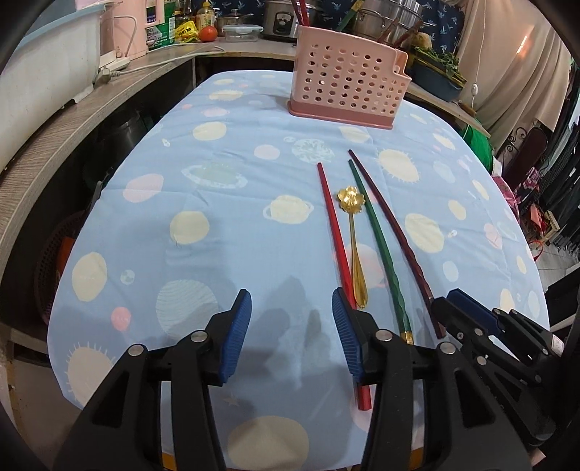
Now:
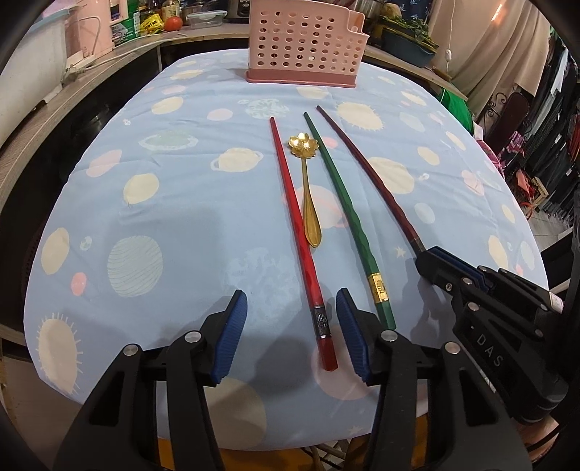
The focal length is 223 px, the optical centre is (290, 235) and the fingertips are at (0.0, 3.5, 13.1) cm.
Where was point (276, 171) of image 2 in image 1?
[326, 226]
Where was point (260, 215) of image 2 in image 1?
[313, 272]
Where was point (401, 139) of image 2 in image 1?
[434, 192]
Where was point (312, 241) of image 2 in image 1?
[360, 301]
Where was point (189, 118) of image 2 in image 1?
[234, 151]
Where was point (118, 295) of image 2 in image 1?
[169, 337]
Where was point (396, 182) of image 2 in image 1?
[429, 240]
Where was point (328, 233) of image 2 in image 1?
[372, 294]
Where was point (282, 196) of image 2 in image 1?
[333, 254]
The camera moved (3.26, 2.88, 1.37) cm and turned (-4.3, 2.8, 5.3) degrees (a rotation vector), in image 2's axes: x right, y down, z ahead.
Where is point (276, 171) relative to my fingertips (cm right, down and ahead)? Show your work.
Same point in image 1: (326, 226)
Lens distortion: small
Without the rotation = (326, 226) rotated by (4.3, -2.8, -5.3) degrees = (313, 206)
Parallax in x = 313 - 276 = 37 px
Pixels from centre = 313 - 290 = 23 px
Depth = (focal length * move right - pixels from centre * move ahead) / parallax = (223 * 3.26 - 23 * 1.37) / 37 = (726.98 - 31.51) / 37 = 695.47 / 37 = 18.8 cm
Right of the camera ≈ -1.3 cm
Down from the camera ≈ -5.5 cm
Offset = (right, down, depth) - fingertips = (-1.3, -5.5, 18.8) - (0.0, 3.5, 13.1) = (-1.3, -9.0, 5.7) cm
Would closing now pinch that exact spot? no
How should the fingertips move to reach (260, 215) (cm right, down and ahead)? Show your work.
Same point in image 1: (313, 272)
Lens distortion: small
Without the rotation = (313, 272) rotated by (4.3, -2.8, -5.3) degrees = (304, 253)
Parallax in x = 304 - 260 = 44 px
Pixels from centre = 304 - 290 = 14 px
Depth = (focal length * move right - pixels from centre * move ahead) / parallax = (223 * 3.26 - 14 * 1.37) / 44 = (726.98 - 19.18) / 44 = 707.8 / 44 = 16.1 cm
Right of the camera = (x - centre x) * depth / focal length = (260 - 290) * 16.1 / 223 = -2.2 cm
Down from the camera = (y - centre y) * depth / focal length = (215 - 235) * 16.1 / 223 = -1.4 cm
Offset = (right, down, depth) - fingertips = (-2.2, -1.4, 16.1) - (0.0, 3.5, 13.1) = (-2.2, -4.9, 3.0) cm
Would closing now pinch that exact spot? no
